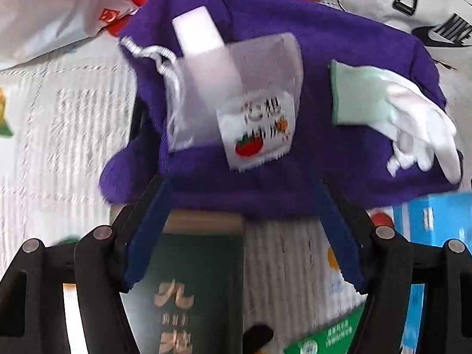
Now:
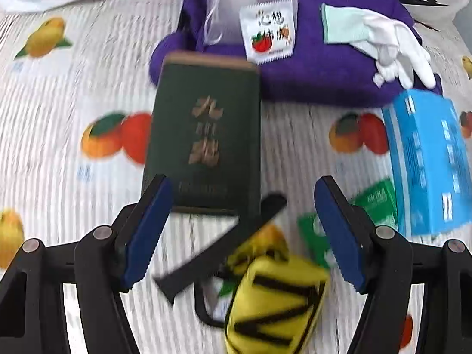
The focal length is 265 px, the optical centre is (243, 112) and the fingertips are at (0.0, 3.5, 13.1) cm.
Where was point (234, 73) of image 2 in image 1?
[206, 241]
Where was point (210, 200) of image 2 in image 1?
out of view
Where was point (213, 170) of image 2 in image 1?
out of view
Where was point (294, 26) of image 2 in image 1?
[294, 113]
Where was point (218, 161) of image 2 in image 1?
[192, 351]
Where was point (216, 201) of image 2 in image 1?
out of view
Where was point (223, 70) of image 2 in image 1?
[192, 237]
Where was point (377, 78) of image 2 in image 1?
[392, 163]
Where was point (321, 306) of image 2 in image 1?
out of view
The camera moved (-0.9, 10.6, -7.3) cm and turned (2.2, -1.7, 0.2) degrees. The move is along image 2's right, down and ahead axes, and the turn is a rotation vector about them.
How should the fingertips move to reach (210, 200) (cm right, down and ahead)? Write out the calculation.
Match in image 1: out of view, so can't triangulate
Estimated depth ~ 15.8 cm
Right of the camera ~ -2.1 cm
Down from the camera ~ 5.5 cm
From the fingertips = (right, down, depth) - fingertips = (-2.1, 5.5, 15.8) - (0.0, 3.5, 13.1) = (-2.1, 2.0, 2.7) cm
Between the fingers? no
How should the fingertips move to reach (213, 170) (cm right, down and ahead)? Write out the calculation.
Match in image 1: out of view, so can't triangulate
Estimated depth ~ 16.6 cm
Right of the camera = (x - centre x) * depth / focal length = (213 - 243) * 16.6 / 265 = -1.9 cm
Down from the camera = (y - centre y) * depth / focal length = (170 - 112) * 16.6 / 265 = 3.6 cm
From the fingertips = (right, down, depth) - fingertips = (-1.9, 3.6, 16.6) - (0.0, 3.5, 13.1) = (-1.9, 0.1, 3.5) cm
Between the fingers? no
